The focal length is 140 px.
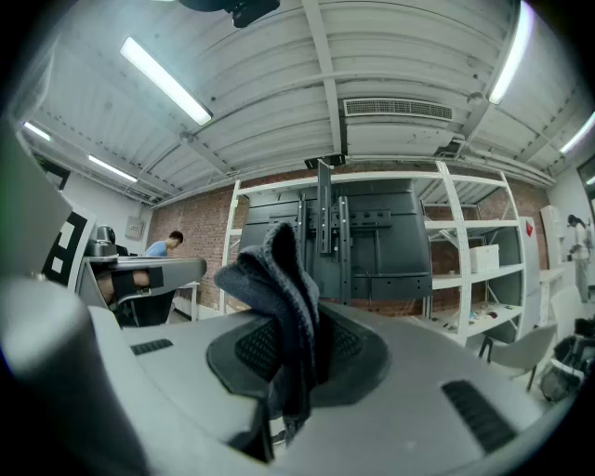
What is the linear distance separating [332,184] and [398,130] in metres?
1.236

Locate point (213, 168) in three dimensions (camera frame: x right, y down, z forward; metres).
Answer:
(-1.658, -1.252, 2.281)

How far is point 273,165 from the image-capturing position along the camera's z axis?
2.084 m

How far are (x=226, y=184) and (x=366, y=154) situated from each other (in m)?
2.494

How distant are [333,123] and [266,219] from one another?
55.87 inches

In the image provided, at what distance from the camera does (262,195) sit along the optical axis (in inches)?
41.33

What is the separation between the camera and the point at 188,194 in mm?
2812

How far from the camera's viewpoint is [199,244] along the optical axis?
2.356 meters

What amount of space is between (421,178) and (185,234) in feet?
12.884

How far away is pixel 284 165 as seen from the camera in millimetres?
2029

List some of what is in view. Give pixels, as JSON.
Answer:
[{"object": "cloth", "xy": [278, 288]}]

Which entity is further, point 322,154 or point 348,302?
point 322,154

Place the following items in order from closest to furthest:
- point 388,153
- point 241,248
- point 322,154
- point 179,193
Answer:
point 241,248, point 388,153, point 322,154, point 179,193

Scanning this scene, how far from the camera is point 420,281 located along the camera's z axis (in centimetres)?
52.0

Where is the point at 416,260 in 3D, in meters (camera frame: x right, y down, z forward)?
(0.574, 0.130, 0.568)

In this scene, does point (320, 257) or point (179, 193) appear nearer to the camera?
point (320, 257)

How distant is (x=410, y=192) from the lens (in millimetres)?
674

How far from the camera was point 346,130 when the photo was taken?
4.503 feet
